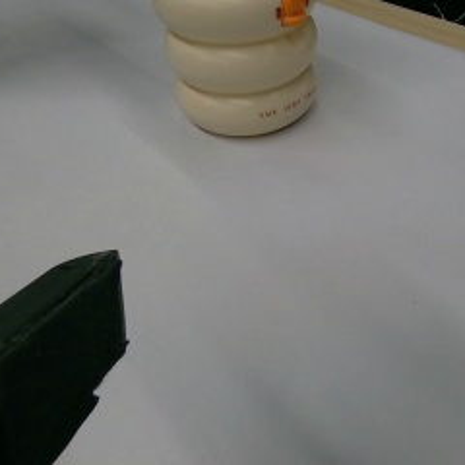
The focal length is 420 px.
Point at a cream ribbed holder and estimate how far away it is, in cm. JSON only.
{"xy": [243, 43], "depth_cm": 24.4}
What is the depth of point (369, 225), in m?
0.232
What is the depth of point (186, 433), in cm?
16.5
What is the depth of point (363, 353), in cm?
18.2
